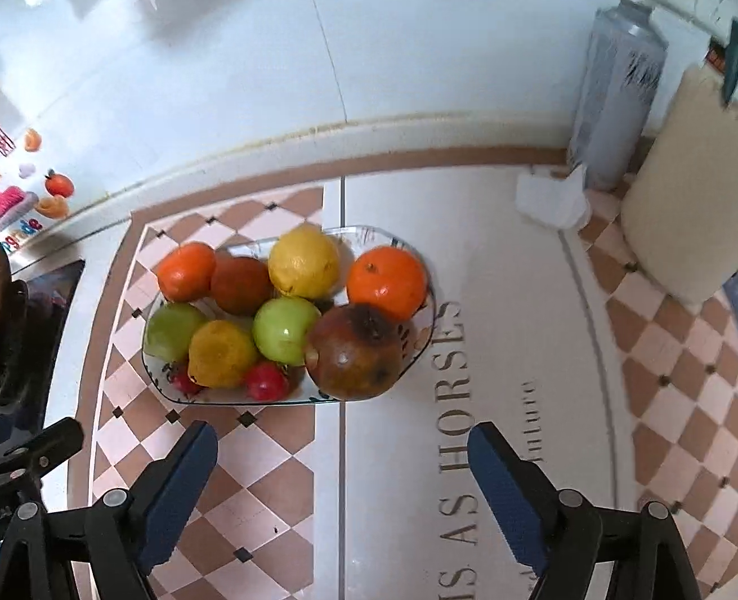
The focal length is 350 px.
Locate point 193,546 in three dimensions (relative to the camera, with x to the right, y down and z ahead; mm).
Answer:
(-152, 216, 221)

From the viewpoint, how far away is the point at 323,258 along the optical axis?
0.887ft

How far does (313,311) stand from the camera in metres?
0.256

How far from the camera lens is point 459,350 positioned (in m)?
0.281

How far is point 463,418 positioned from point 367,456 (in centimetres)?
8.1

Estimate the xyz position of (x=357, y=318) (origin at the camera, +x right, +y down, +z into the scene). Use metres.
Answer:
(-0.007, 0.012, 0.221)

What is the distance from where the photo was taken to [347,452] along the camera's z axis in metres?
0.253

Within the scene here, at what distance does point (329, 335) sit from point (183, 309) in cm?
15.0

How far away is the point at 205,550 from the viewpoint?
21.9cm

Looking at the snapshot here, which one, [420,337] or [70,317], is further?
[70,317]

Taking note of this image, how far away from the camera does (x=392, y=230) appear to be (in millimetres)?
349

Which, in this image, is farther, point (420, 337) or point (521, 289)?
point (521, 289)

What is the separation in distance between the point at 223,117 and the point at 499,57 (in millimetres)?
321

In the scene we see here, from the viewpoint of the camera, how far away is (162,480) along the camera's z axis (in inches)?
2.86

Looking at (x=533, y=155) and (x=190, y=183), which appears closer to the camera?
(x=533, y=155)

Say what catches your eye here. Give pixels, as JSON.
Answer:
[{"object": "glass plate", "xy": [419, 336]}, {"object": "grey bottle", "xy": [616, 89]}, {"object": "cream board", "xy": [704, 212]}]

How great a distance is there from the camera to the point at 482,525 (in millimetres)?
211

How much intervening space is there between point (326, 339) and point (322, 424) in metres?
0.090
